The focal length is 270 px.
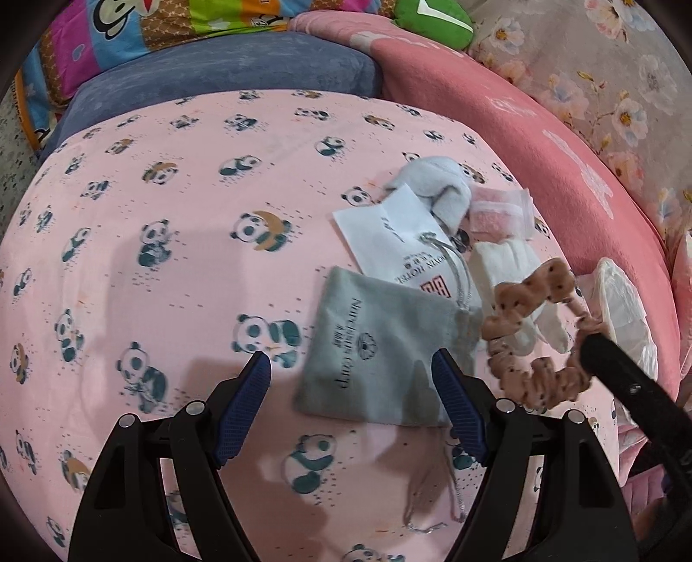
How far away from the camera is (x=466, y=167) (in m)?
0.255

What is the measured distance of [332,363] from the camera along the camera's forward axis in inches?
4.73

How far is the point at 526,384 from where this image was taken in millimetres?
94

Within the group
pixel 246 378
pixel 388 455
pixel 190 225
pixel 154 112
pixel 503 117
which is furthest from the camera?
pixel 503 117

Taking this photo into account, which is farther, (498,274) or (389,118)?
(389,118)

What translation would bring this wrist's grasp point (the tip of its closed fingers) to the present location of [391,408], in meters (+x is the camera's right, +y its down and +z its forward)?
(0.019, 0.026, -0.012)

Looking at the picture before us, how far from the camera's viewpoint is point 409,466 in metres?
0.109

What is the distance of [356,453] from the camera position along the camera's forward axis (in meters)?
0.108

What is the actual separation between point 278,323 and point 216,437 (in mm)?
72

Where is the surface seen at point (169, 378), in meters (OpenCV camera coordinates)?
(-0.089, 0.047, 0.101)

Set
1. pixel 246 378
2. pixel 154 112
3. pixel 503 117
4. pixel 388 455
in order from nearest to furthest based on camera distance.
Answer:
pixel 246 378, pixel 388 455, pixel 154 112, pixel 503 117

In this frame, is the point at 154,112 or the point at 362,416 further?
the point at 154,112

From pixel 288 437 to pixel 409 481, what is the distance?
0.065 meters

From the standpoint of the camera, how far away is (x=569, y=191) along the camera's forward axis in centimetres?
30.6

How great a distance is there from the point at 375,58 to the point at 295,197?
56.6 cm

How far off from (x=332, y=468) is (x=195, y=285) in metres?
0.117

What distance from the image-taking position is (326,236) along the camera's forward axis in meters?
0.162

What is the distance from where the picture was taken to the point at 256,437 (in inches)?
3.99

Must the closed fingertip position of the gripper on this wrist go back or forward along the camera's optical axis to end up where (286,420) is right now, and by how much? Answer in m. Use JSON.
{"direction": "back", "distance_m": 0.022}

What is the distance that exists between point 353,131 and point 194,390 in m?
0.246

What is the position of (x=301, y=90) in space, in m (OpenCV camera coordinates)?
(-0.064, -0.242, 0.266)

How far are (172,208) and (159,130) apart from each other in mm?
134

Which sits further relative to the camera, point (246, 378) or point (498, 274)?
point (498, 274)

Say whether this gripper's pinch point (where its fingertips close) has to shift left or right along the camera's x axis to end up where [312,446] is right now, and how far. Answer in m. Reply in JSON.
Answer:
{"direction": "left", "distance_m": 0.018}

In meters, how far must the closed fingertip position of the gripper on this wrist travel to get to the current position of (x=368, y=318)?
0.020

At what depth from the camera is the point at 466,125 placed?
399 mm

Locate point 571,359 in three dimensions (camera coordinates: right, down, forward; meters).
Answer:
(0.102, 0.035, 0.090)
